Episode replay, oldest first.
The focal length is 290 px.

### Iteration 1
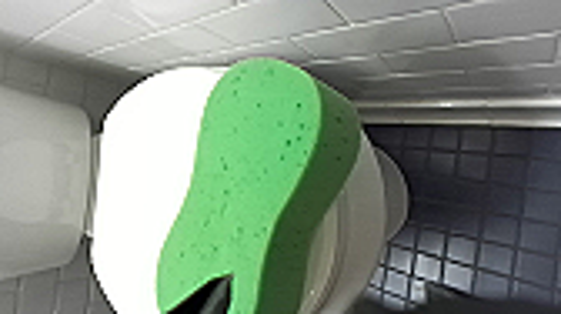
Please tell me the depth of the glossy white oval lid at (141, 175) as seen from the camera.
about 41.6 cm
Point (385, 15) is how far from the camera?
about 25.4 cm

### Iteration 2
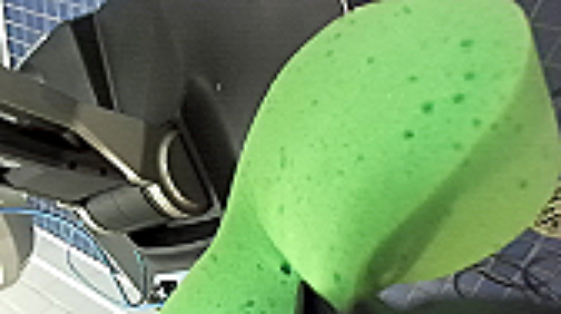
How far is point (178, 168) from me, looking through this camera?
about 35.1 cm
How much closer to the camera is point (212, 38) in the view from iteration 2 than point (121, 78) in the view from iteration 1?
33.6 cm
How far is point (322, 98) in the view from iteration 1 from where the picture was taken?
about 17.7 cm
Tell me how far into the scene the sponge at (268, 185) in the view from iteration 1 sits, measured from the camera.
about 19.1 cm
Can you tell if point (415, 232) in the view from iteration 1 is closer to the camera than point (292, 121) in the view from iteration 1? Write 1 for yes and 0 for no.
0
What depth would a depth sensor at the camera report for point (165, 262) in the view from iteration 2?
about 48.7 cm
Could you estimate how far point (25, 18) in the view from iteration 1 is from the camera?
about 38.9 cm
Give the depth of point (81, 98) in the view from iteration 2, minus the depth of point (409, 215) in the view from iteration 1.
-12.3 cm
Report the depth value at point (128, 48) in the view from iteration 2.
about 47.5 cm
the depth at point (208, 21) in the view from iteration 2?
about 37.3 cm
